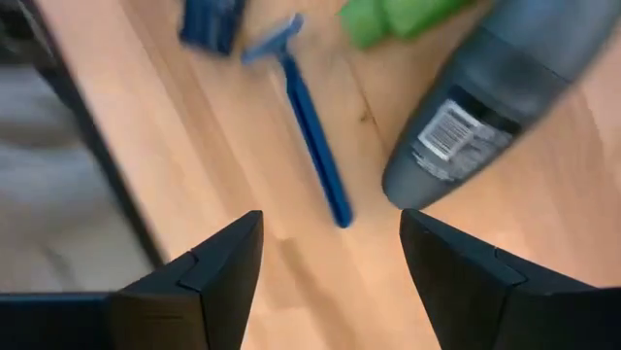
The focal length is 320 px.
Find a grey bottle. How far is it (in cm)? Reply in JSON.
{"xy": [527, 52], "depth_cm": 11.5}
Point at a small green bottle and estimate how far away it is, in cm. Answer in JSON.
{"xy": [374, 18], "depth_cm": 13.9}
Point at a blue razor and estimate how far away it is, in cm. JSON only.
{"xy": [273, 47], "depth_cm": 17.7}
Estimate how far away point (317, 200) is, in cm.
19.2
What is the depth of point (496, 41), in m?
0.120
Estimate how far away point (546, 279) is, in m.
0.061
